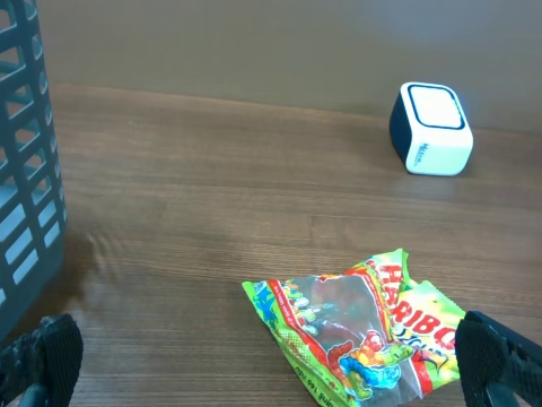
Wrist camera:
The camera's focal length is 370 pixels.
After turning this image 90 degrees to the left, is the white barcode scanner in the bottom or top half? top
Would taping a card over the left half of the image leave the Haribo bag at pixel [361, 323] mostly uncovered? yes
